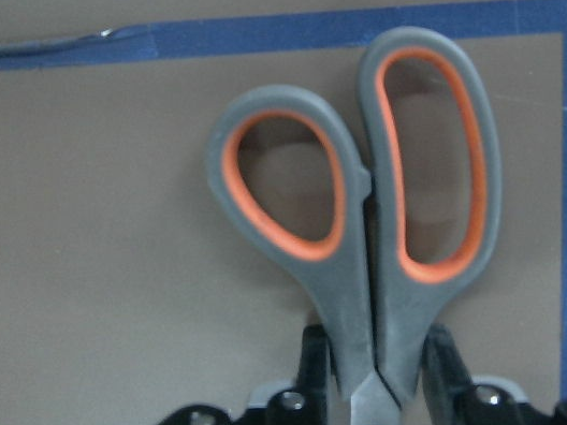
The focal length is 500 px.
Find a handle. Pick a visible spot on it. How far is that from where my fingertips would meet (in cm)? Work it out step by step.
Where the fingertips would meet: at (375, 358), depth ≈ 16.0 cm
Handle: at (413, 289), depth ≈ 14.0 cm
Ahead = object depth - fingertip depth = 14.0 - 16.0 = -2.0 cm
Right of the fingertips ≈ 0.9 cm
Down from the fingertips ≈ -2.7 cm
Total distance = √(ahead² + right² + down²) = √((-2.0)² + 0.9² + (-2.7)²) = 3.5 cm
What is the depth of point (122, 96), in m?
0.139
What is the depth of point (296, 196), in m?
0.146
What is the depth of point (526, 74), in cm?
14.5
